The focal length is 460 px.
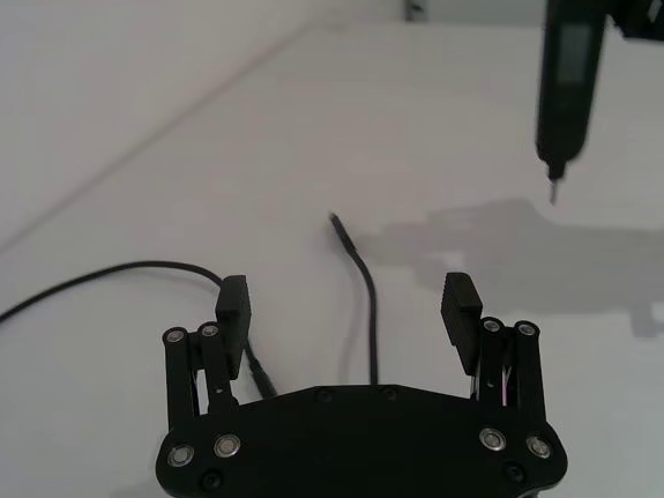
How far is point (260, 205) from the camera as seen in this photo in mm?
391

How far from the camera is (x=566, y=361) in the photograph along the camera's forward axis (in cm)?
23.9

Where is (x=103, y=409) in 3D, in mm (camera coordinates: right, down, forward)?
(-126, 89, 249)

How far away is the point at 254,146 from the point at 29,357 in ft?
0.93

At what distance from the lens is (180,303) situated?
30.7 centimetres

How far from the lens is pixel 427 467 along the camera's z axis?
95mm

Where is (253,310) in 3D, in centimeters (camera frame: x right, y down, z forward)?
(-5.2, 4.0, 29.8)

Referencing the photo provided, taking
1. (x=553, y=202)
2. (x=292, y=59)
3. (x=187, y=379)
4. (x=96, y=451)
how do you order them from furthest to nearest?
1. (x=292, y=59)
2. (x=553, y=202)
3. (x=96, y=451)
4. (x=187, y=379)

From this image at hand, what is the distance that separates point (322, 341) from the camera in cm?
27.7

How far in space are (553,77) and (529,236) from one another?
0.13 m

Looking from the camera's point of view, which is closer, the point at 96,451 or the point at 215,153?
the point at 96,451

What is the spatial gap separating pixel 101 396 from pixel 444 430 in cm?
22.2

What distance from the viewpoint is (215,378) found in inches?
5.20

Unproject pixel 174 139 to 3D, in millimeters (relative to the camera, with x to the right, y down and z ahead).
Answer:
(-171, -120, 492)

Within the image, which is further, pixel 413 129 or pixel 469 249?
pixel 413 129

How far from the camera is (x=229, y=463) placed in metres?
0.10

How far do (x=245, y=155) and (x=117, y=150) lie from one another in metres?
0.13

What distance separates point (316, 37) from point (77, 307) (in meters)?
0.60

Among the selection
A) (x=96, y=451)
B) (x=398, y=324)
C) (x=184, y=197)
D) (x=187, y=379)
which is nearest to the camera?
(x=187, y=379)

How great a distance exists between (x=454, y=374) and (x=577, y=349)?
67 mm

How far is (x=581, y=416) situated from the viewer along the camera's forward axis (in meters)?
0.22

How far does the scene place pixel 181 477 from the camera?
0.308 ft

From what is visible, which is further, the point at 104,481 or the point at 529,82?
the point at 529,82
